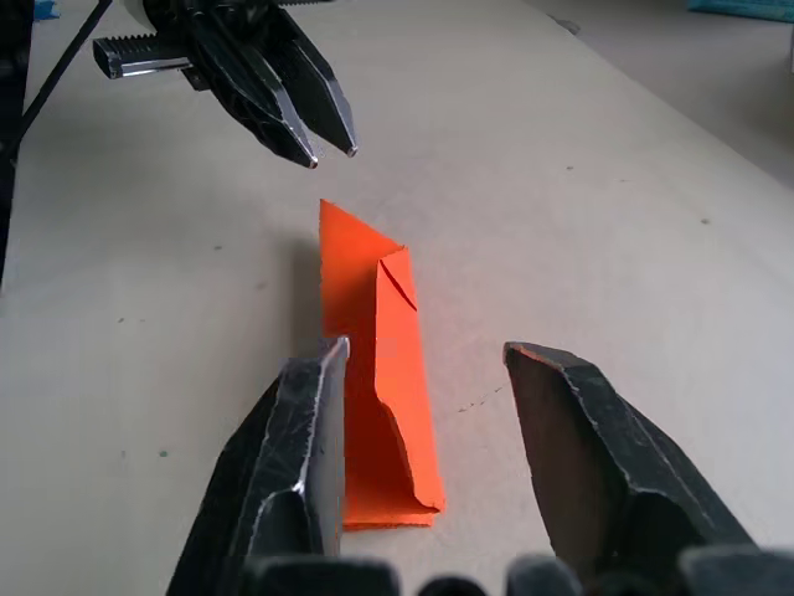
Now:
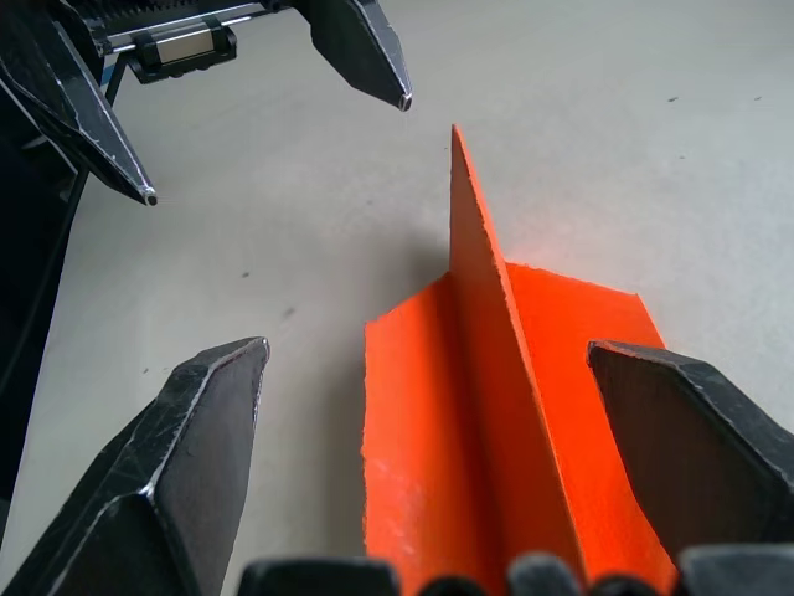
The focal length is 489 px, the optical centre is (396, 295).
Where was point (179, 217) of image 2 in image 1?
[144, 183]
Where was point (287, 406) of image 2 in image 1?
[257, 361]
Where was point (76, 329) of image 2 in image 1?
[35, 274]
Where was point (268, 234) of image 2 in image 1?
[236, 213]
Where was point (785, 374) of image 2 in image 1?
[616, 368]
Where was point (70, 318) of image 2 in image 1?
[27, 262]
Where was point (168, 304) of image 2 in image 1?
[137, 263]
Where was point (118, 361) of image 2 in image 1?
[87, 309]
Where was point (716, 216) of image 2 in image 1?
[589, 258]
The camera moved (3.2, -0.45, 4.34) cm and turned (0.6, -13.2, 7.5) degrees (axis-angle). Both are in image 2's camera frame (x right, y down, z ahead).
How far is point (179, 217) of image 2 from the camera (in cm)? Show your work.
Same point in image 1: (144, 183)
Lens distortion: small
Corrected for the turn = (144, 183) rotated by (-0.6, 13.2, -7.5) degrees = (263, 222)
Disparity in x = 263 − 179 = 84 px
Pixels from centre = 263 − 396 = -133 px
Depth = (focal length × move right − pixels from centre × move ahead) ÷ disparity = (489 × 3.2 − (-133) × 4.34) ÷ 84 = (1564.8 − (-577.22)) ÷ 84 = 2142.02 ÷ 84 = 25.5 cm
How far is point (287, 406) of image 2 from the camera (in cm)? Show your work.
Same point in image 1: (257, 361)
Lens distortion: small
Corrected for the turn = (257, 361) rotated by (-0.6, 13.2, -7.5) degrees = (382, 374)
Disparity in x = 382 − 287 = 95 px
Pixels from centre = 382 − 396 = -14 px
Depth = (focal length × move right − pixels from centre × move ahead) ÷ disparity = (489 × 3.2 − (-14) × 4.34) ÷ 95 = (1564.8 − (-60.76)) ÷ 95 = 1625.56 ÷ 95 = 17.1 cm
